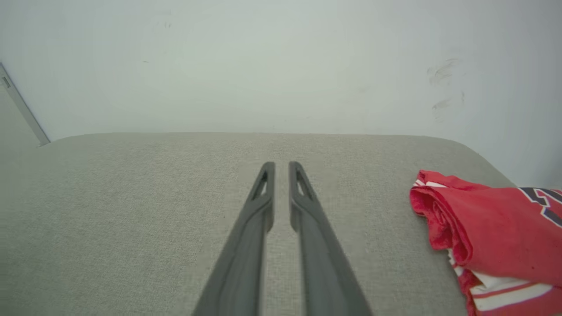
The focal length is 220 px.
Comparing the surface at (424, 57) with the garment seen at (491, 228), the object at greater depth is the surface at (424, 57).
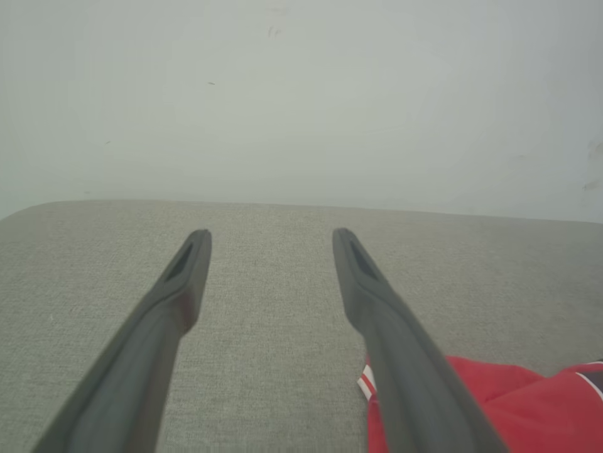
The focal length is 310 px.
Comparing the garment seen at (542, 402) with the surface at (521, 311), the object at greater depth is the surface at (521, 311).
